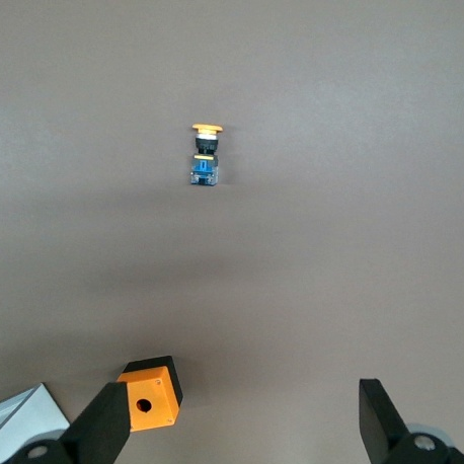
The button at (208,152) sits 50.8 cm from the camera.
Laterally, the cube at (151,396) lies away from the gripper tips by 15.3 cm left.
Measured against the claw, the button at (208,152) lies left.
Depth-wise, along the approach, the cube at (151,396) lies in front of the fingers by 36.9 cm.
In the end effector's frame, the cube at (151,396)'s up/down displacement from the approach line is 19.9 cm down.
